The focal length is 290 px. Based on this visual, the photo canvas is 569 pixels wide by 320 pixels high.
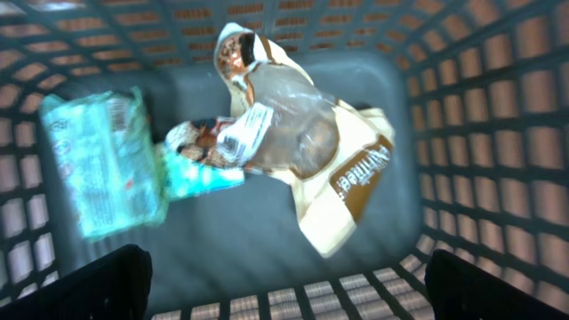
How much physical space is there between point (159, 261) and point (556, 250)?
315 mm

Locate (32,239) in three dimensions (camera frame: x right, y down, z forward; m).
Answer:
(-0.211, 0.066, 0.238)

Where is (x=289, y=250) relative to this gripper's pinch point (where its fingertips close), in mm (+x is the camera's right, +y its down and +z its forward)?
(5, 59, 203)

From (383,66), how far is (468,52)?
98 mm

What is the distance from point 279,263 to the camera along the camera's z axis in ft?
0.976

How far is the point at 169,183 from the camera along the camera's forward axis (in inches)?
10.15

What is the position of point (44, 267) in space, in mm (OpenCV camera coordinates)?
(-207, 91, 245)

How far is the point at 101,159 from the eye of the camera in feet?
0.760

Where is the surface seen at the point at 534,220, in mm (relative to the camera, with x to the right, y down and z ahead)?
(166, 39, 191)

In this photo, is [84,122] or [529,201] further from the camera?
[84,122]

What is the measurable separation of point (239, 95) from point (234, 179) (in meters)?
0.075

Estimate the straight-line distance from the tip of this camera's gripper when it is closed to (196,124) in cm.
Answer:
16.3

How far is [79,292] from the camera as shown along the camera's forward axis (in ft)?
0.219

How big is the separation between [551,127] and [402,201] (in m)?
0.161

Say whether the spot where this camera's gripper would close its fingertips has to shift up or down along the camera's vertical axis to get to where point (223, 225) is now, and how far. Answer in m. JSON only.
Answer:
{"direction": "down", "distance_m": 0.031}

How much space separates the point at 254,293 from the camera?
28.7 centimetres

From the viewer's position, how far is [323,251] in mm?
264

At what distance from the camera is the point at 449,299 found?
0.083 m

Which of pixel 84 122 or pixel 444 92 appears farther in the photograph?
pixel 444 92

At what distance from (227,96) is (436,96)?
0.200 meters

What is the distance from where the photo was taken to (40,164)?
25.5cm

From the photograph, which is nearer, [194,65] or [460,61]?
[460,61]

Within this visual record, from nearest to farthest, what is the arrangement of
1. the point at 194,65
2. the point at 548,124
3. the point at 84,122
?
the point at 548,124
the point at 84,122
the point at 194,65

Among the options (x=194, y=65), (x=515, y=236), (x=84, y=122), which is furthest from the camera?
(x=194, y=65)

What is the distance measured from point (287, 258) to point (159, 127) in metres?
0.184

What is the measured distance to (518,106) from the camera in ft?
0.627

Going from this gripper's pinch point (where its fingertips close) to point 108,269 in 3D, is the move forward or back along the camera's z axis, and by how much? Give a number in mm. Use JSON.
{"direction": "back", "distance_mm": 18}
